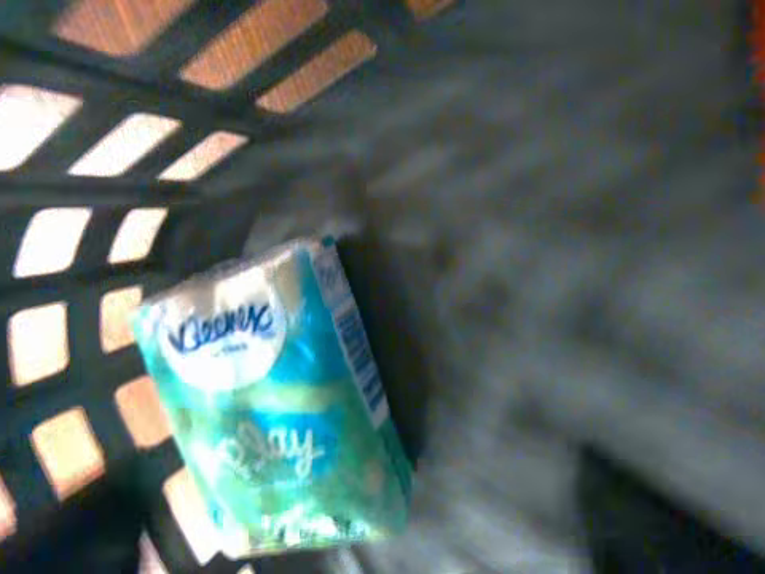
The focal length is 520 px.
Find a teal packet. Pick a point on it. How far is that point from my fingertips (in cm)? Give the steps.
Where the fingertips would meet: at (360, 472), depth ≈ 9.5 cm
Teal packet: at (252, 337), depth ≈ 12.2 cm
Forward = object depth − fingertip depth = 12.2 − 9.5 = 2.7 cm
Right of the fingertips ≈ -2.6 cm
Down from the fingertips ≈ -2.2 cm
Distance = √(forward² + right² + down²) = √(2.7² + (-2.6)² + (-2.2)²) = 4.3 cm
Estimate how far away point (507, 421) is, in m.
0.136
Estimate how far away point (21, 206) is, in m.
0.100
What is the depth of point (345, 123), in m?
0.132
